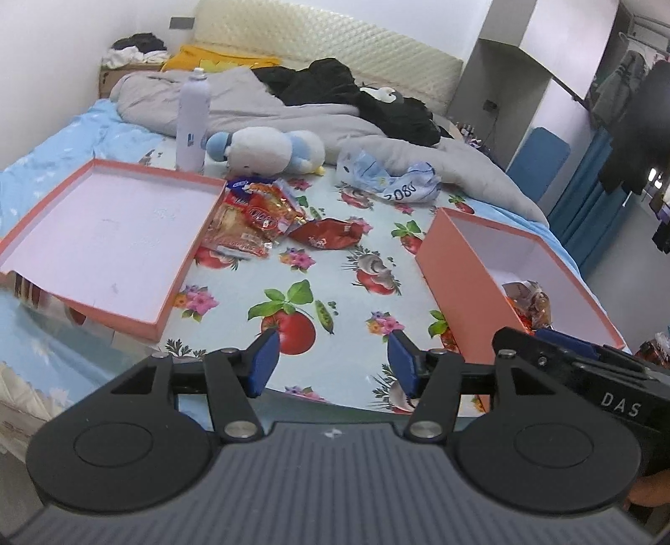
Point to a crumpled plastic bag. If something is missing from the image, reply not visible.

(393, 180)

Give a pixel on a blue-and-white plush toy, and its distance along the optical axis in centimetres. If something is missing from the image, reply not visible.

(268, 151), 58.1 centimeters

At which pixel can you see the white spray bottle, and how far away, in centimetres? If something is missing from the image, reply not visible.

(192, 122), 47.1 centimeters

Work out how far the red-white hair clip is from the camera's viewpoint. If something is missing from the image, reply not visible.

not visible

